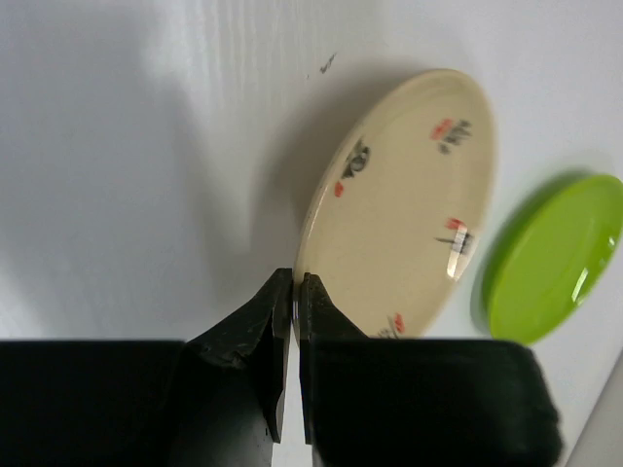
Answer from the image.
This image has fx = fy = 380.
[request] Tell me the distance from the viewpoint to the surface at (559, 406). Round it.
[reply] 49 cm
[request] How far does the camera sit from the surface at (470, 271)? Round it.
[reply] 26 cm
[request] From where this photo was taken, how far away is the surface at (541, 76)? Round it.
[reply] 21 cm
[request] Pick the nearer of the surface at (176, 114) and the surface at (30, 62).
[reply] the surface at (30, 62)
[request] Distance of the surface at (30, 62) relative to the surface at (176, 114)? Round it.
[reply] 4 cm
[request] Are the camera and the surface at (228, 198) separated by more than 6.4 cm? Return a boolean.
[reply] true
